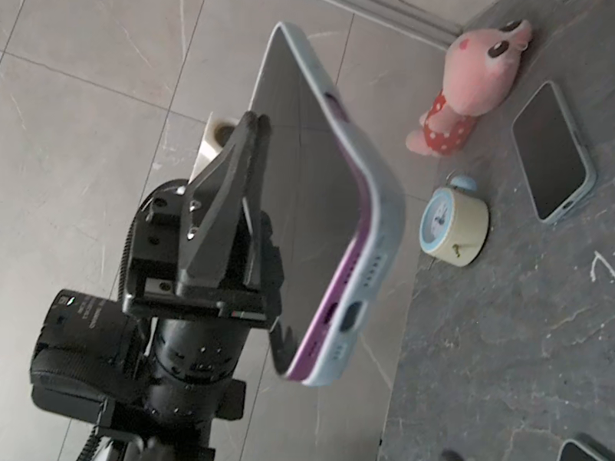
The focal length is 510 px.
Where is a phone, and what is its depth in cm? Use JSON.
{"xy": [555, 159], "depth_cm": 52.7}
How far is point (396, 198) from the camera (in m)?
0.134
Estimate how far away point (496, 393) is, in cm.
52.8
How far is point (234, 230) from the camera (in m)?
0.249
